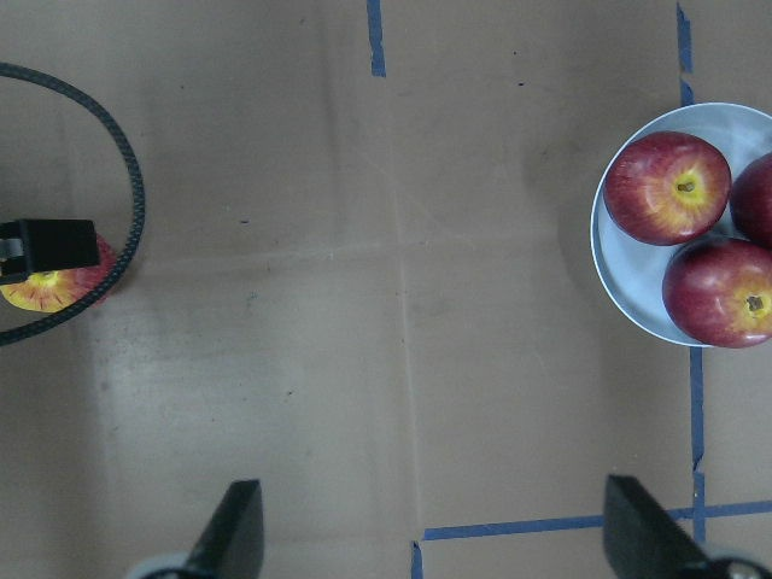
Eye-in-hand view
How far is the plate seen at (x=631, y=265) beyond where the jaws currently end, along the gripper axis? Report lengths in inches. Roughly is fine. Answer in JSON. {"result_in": 11}
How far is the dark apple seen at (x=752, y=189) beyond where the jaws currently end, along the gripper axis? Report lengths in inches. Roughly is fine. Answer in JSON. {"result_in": 9}
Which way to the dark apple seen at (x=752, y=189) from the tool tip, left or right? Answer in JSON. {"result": "right"}
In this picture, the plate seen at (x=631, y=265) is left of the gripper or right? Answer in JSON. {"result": "right"}
